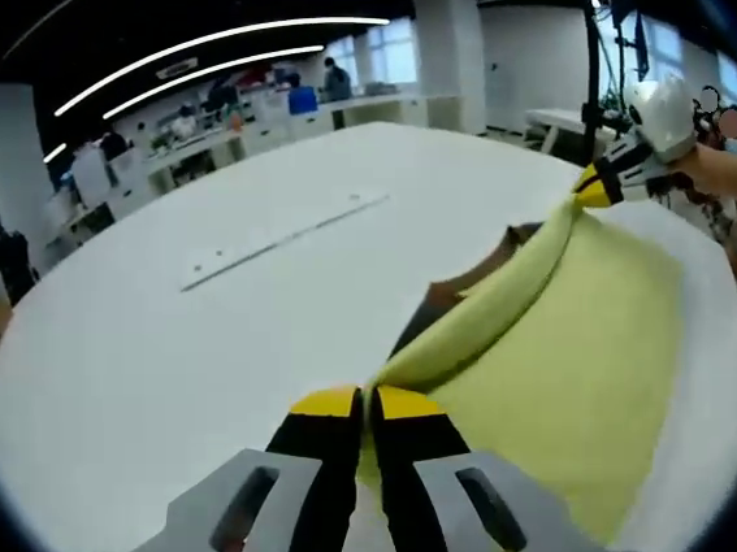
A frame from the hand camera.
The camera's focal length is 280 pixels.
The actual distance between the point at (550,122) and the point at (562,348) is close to 203 centimeters.
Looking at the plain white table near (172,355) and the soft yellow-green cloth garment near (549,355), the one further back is the plain white table.
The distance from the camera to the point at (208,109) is 410 centimeters.
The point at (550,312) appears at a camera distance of 17 centimeters.
